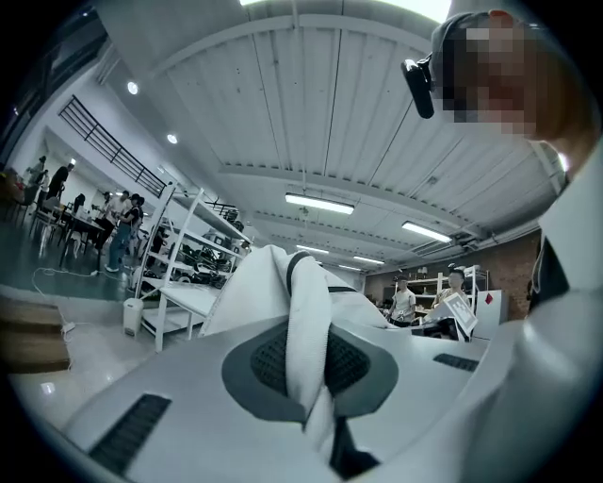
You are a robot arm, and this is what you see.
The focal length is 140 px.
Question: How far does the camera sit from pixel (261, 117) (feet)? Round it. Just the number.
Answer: 5

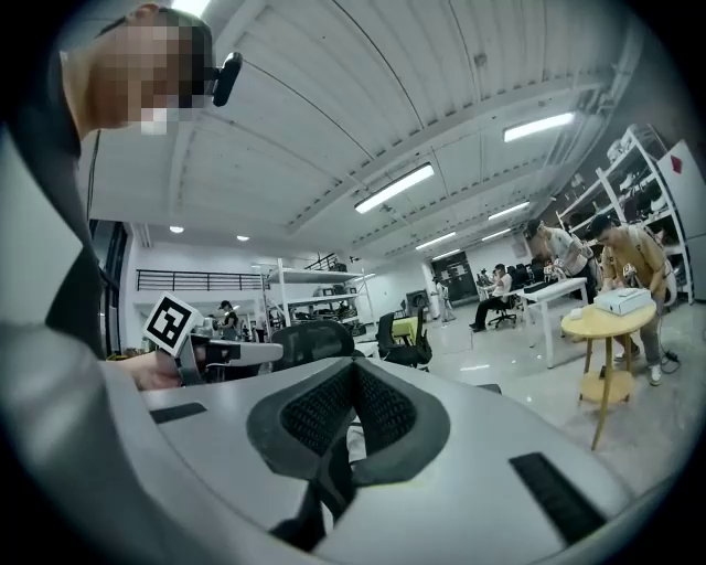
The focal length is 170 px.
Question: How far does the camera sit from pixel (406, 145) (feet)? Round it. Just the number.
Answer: 5

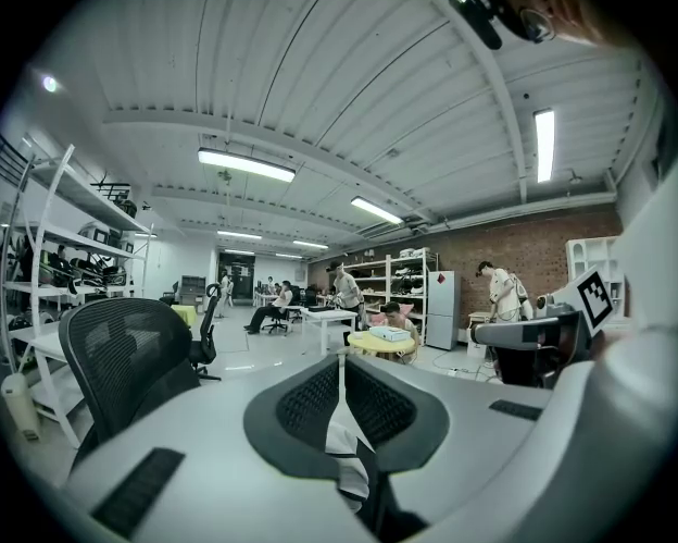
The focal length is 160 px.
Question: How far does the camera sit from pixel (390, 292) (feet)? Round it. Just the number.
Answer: 13

